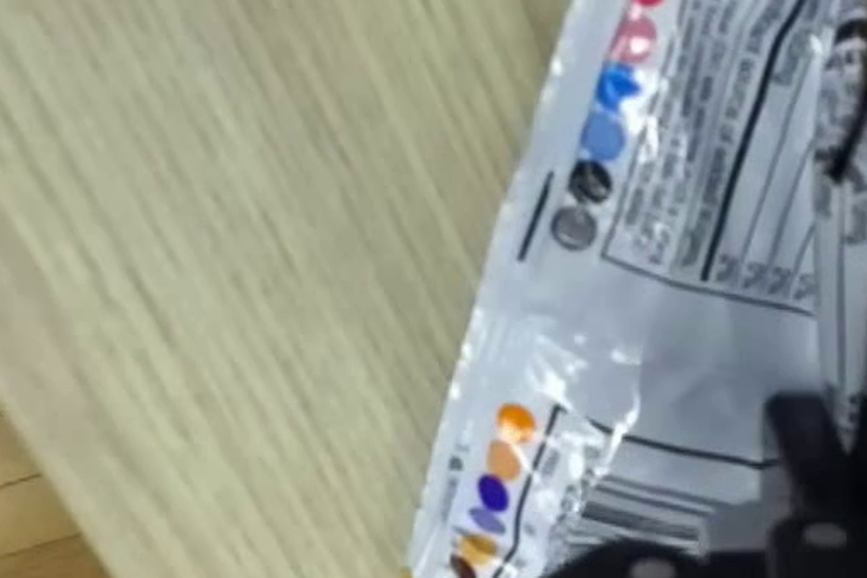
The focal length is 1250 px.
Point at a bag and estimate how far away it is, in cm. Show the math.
Location: (674, 369)
Opposite edges: (510, 194), (815, 282)
Span in pixels = sqrt((815 - 510)**2 + (282 - 194)**2) = 317 px
Actual span ~ 4.3 cm
Depth = focal length * actual span / span in pixels = 1250 * 4.3 / 317 = 17.0 cm
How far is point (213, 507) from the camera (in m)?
0.20
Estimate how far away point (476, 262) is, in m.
0.19
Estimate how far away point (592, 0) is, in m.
0.16
